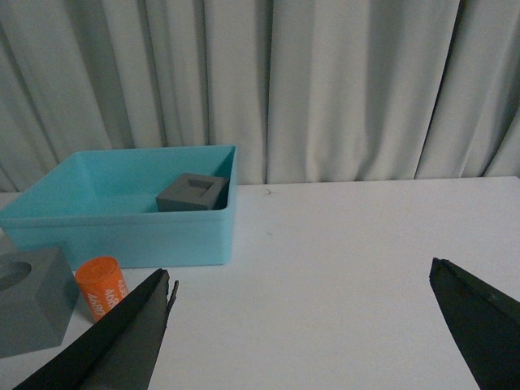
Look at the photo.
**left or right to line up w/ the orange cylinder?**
Left.

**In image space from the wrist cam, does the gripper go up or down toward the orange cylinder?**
Down.

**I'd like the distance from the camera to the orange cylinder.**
13.8 inches.

